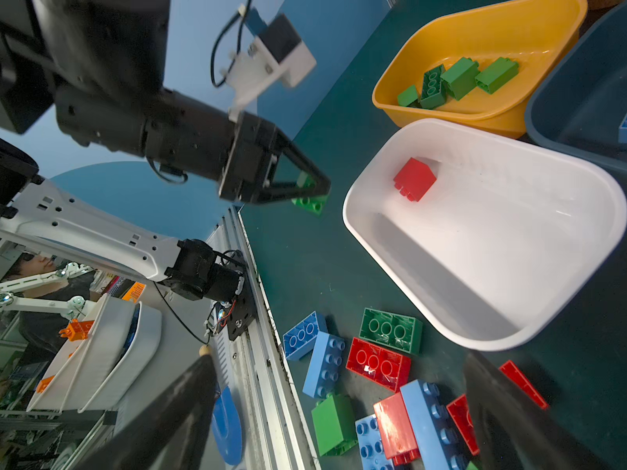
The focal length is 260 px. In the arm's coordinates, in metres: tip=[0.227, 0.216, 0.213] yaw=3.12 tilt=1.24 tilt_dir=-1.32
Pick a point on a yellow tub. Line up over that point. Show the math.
Yellow tub: pixel (526, 31)
Going straight down, the gripper lands at: (479, 408)
Offset right in the picture ~ 0.185 m
Offset up in the picture ~ 0.356 m
Picture right, in the arm's axes = (cos(yaw), sin(yaw)) = (cos(3.12), sin(3.12)) = (-1.000, 0.022)
Picture up, in the arm's axes = (-sin(yaw), cos(yaw)) = (-0.022, -1.000)
Move = offset right * picture right + offset up * picture up = 0.185 * (-1.000, 0.022) + 0.356 * (-0.022, -1.000) = (-0.193, -0.352) m
Goal = tip + move = (0.227, 0.216) + (-0.193, -0.352) = (0.034, -0.136) m
Distance to move = sqrt((-0.193)**2 + (-0.352)**2) = 0.401 m
Lined up before moving (within 0.02 m)? 0.401 >= 0.02, so no
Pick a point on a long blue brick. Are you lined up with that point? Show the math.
Long blue brick: pixel (434, 433)
Going straight down, the gripper lands at: (479, 408)
Offset right in the picture ~ -0.031 m
Offset up in the picture ~ -0.016 m
Picture right, in the arm's axes = (cos(yaw), sin(yaw)) = (cos(3.12), sin(3.12)) = (-1.000, 0.022)
Picture up, in the arm's axes = (-sin(yaw), cos(yaw)) = (-0.022, -1.000)
Move = offset right * picture right + offset up * picture up = -0.031 * (-1.000, 0.022) + (-0.016) * (-0.022, -1.000) = (0.031, 0.015) m
Goal = tip + move = (0.227, 0.216) + (0.031, 0.015) = (0.258, 0.231) m
Distance to move = sqrt(0.031**2 + 0.015**2) = 0.034 m
Lined up (within 0.02 m)? 0.034 >= 0.02, so no
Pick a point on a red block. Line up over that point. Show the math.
Red block: pixel (416, 178)
Going straight down, the gripper lands at: (479, 408)
Offset right in the picture ~ 0.006 m (as if seen from straight overhead; perspective puts the point's pixel left of the landing spot)
Offset up in the picture ~ 0.228 m
Picture right, in the arm's axes = (cos(yaw), sin(yaw)) = (cos(3.12), sin(3.12)) = (-1.000, 0.022)
Picture up, in the arm's axes = (-sin(yaw), cos(yaw)) = (-0.022, -1.000)
Move = offset right * picture right + offset up * picture up = 0.006 * (-1.000, 0.022) + 0.228 * (-0.022, -1.000) = (-0.011, -0.228) m
Goal = tip + move = (0.227, 0.216) + (-0.011, -0.228) = (0.216, -0.012) m
Distance to move = sqrt((-0.011)**2 + (-0.228)**2) = 0.228 m
Lined up before moving (within 0.02 m)? 0.228 >= 0.02, so no
